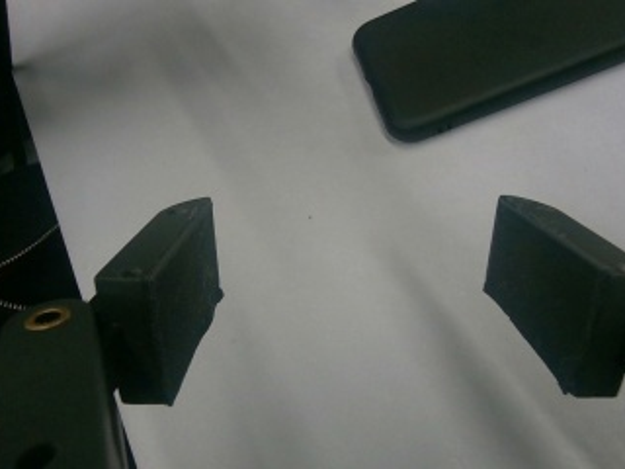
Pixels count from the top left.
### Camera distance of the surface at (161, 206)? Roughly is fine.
221 mm.

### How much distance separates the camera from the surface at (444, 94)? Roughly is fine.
182 mm.

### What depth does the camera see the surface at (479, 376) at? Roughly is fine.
141 mm.

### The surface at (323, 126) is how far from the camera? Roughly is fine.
209 mm.

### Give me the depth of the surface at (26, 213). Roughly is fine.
291 mm.

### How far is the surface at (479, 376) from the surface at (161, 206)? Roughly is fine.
168 mm.

